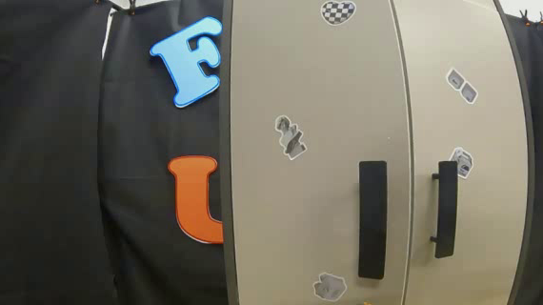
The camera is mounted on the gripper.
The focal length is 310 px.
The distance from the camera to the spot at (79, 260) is 73.2 cm.
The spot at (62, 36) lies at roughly 74.2 cm from the camera.
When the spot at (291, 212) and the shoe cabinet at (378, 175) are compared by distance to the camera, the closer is the shoe cabinet at (378, 175).
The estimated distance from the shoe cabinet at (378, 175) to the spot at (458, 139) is 13.3 cm.
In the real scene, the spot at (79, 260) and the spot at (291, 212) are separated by 76.1 cm, point to point.
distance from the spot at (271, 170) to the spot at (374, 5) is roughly 27.0 cm
